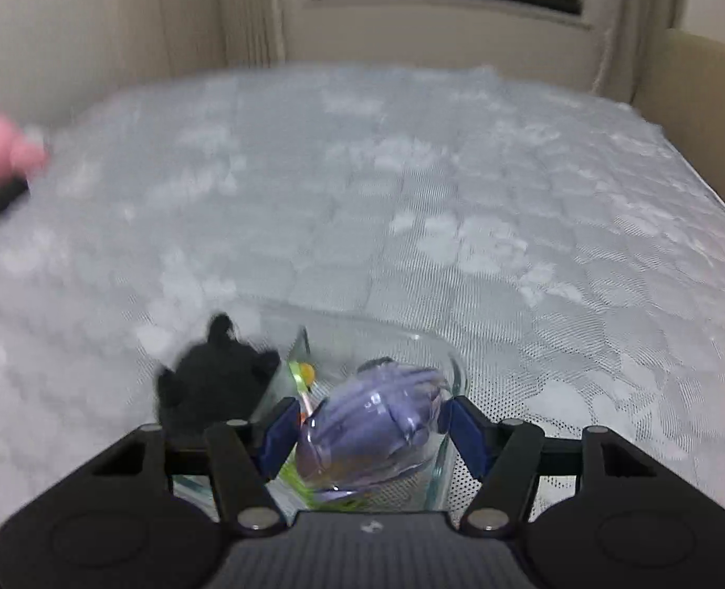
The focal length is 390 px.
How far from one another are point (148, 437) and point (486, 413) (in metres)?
0.228

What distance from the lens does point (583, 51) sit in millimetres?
1398

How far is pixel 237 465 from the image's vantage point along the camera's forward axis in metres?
0.071

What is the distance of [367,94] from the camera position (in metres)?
0.801

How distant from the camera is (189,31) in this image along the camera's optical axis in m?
1.484

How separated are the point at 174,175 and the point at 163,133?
0.277 metres

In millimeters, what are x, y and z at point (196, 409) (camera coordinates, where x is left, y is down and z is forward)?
(93, 63, 197)

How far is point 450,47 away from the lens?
5.313 feet

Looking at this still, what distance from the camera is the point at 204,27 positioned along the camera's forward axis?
5.183 ft

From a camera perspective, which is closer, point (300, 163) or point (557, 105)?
point (300, 163)

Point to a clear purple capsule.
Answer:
(372, 421)

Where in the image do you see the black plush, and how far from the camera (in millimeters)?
(215, 379), 208 millimeters

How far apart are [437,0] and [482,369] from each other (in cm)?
193.2

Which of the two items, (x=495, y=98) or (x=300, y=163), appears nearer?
(x=300, y=163)

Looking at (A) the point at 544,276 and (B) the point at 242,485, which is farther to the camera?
(A) the point at 544,276

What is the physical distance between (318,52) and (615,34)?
58.39 inches

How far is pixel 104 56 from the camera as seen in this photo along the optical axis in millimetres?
1085

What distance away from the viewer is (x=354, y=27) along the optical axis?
5.444ft

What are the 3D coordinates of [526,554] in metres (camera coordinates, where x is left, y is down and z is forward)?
(-0.024, 0.038, 0.045)
